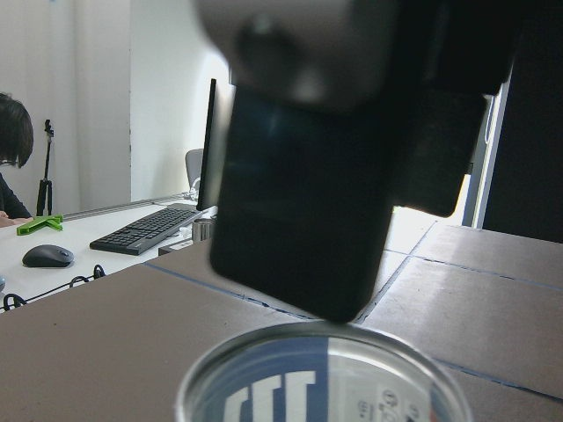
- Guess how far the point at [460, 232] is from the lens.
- 1143mm
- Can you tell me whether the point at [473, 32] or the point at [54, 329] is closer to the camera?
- the point at [473, 32]
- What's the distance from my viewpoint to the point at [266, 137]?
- 98mm
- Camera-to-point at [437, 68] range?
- 104mm
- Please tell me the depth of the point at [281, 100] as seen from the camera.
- 93mm
